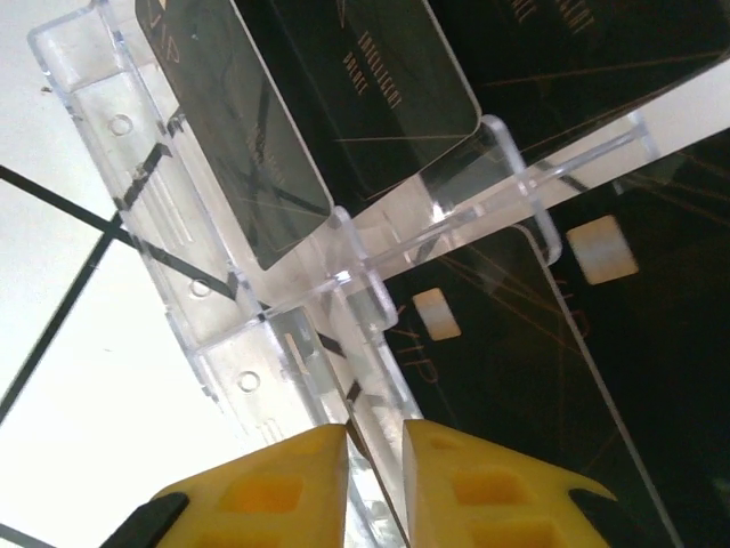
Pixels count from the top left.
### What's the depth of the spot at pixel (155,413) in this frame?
6.0in.

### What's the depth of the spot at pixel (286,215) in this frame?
4.2in.

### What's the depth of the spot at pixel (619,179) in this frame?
2.8in.

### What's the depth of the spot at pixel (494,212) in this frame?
3.1in.

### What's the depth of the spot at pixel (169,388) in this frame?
6.0in.

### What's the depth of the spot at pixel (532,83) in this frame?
2.8in.

